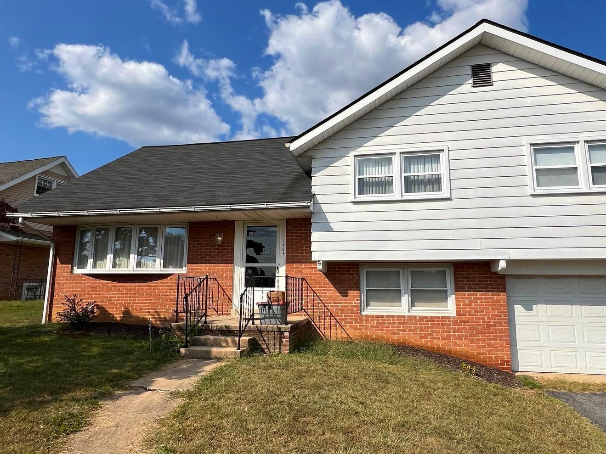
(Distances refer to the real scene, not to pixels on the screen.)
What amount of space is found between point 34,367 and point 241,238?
527cm

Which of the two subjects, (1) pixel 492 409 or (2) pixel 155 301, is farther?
(2) pixel 155 301

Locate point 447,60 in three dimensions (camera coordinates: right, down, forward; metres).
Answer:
(3.47, -3.99, 9.30)

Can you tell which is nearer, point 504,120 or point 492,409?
point 492,409

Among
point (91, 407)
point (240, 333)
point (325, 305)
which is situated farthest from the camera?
point (325, 305)

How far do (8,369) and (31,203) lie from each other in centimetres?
627

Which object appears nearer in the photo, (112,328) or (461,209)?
(461,209)

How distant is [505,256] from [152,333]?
8747mm

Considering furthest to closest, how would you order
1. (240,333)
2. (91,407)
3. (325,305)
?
1. (325,305)
2. (240,333)
3. (91,407)

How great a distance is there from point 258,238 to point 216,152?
510 centimetres

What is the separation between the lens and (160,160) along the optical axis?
14.0m

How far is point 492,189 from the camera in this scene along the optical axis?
8.65 m

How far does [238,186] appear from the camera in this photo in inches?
422

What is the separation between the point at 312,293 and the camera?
9809 millimetres

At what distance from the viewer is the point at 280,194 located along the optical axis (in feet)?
32.1

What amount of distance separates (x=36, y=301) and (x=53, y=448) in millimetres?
15762

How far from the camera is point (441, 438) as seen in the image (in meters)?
4.47

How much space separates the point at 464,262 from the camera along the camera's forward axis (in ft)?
29.5

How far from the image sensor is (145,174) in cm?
1271

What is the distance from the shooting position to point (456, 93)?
9.23m

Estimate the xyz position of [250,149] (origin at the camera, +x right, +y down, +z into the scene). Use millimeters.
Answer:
(-1889, -2790, 14095)

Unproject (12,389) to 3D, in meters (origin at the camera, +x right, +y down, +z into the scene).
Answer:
(-4.26, 2.38, 5.78)

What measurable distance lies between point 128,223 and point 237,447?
877 centimetres
